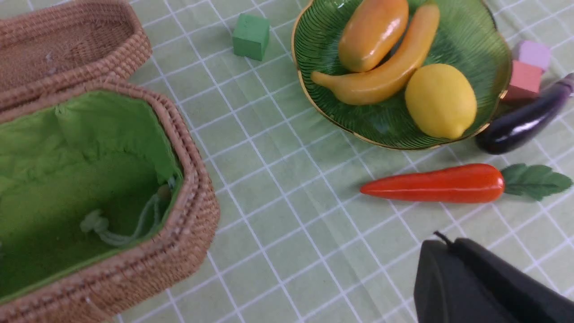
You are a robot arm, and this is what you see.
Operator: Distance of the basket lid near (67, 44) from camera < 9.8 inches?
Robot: No
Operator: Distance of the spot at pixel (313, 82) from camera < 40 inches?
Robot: Yes
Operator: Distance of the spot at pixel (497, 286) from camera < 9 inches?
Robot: Yes
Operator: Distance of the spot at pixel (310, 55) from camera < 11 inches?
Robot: No
